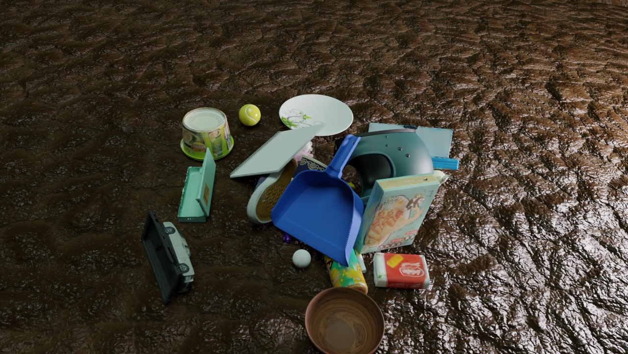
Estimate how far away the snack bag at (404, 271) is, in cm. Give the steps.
Edge pixels: (373, 270), (428, 273)
Physical span ≈ 12.0 cm
Span in the image = √((428 − 373)² + (273 − 270)²) = 55 px
Focal length ≈ 450 px
Distance = focal length × physical span / span in the image = 450 × 12.0 / 55 = 98.2 cm
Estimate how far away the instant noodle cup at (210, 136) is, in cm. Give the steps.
Edge pixels: (180, 141), (233, 141)
Physical span ≈ 14.7 cm
Span in the image = 233 − 180 = 53 px
Distance = focal length × physical span / span in the image = 450 × 14.7 / 53 = 124.8 cm
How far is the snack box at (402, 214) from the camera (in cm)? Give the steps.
Edge pixels: (355, 248), (438, 178)
Physical span ≈ 23.8 cm
Span in the image = √((438 − 355)² + (248 − 178)²) = 109 px
Distance = focal length × physical span / span in the image = 450 × 23.8 / 109 = 98.3 cm
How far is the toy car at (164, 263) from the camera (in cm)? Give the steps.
Edge pixels: (151, 211), (181, 292)
Physical span ≈ 18.3 cm
Span in the image = √((181 − 151)² + (292 − 211)²) = 86 px
Distance = focal length × physical span / span in the image = 450 × 18.3 / 86 = 95.8 cm
